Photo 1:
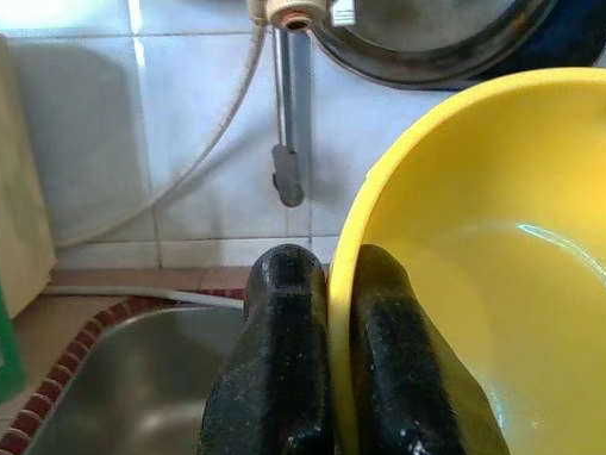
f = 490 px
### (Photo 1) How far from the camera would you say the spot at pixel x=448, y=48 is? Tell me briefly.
The spot at pixel x=448, y=48 sits about 46.4 centimetres away.

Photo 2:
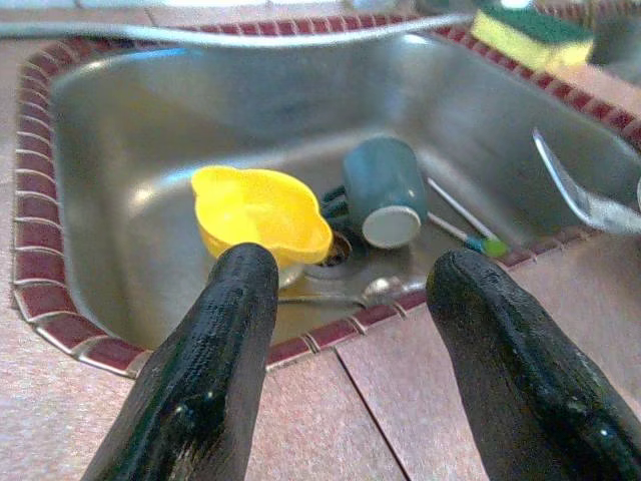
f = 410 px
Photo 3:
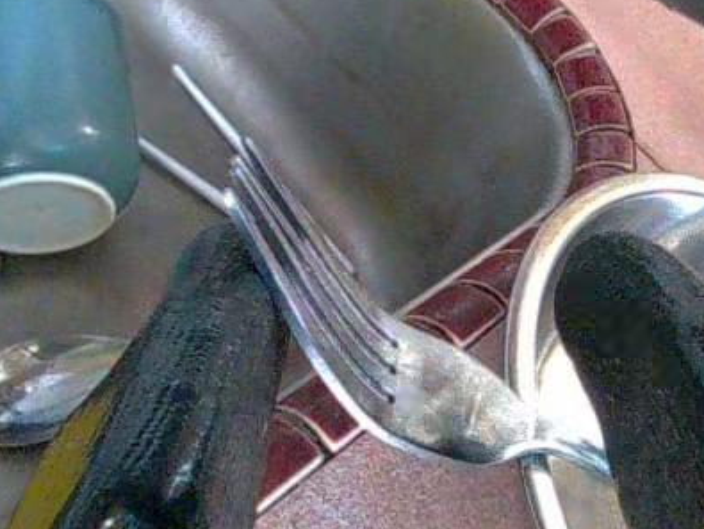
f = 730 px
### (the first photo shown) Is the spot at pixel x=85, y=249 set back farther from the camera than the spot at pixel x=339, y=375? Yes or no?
yes

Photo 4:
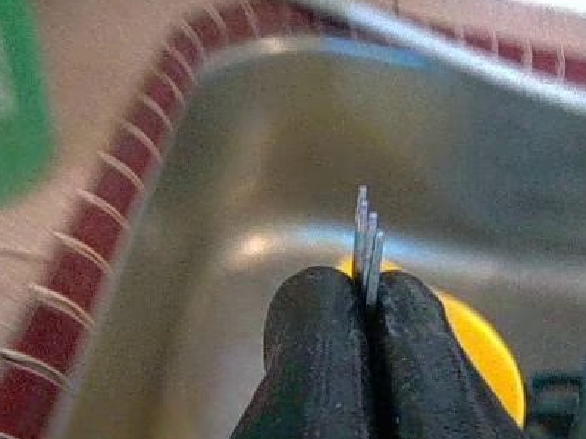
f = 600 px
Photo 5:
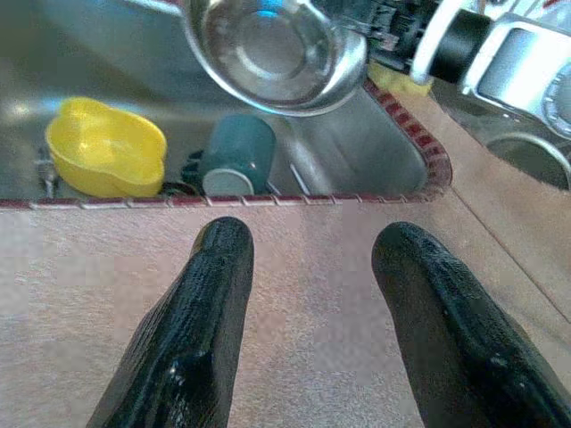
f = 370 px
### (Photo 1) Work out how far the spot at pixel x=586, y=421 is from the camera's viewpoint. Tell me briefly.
I'd say 13.4 centimetres.

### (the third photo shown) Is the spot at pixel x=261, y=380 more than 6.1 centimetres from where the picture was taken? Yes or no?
yes

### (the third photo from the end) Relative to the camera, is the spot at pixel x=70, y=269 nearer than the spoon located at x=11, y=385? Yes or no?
no

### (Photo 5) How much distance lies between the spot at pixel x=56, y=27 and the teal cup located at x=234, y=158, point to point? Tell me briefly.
They're about 23.5 centimetres apart.

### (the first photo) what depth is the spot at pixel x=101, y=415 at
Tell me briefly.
46.0 centimetres.

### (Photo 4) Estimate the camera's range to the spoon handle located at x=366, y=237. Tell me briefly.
Estimated at 10.3 centimetres.

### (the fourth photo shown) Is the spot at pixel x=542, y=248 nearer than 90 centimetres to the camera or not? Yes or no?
yes

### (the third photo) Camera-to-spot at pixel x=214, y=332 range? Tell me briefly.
Somewhere near 7.6 centimetres.

